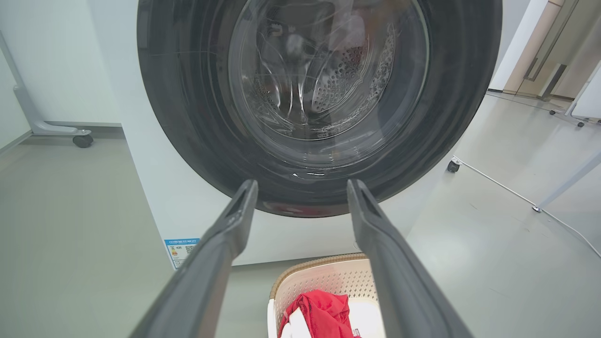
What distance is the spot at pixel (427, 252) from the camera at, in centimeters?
Depth: 73.3cm.

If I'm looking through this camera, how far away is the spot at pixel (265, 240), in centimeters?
Maybe 51.1cm.

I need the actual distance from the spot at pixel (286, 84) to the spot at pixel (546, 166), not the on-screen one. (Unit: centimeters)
Best guess: 208.0cm.

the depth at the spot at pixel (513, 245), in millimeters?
It's about 828mm away.

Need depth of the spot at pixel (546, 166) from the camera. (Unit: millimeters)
1511mm or so.

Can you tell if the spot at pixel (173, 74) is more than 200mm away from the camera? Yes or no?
yes

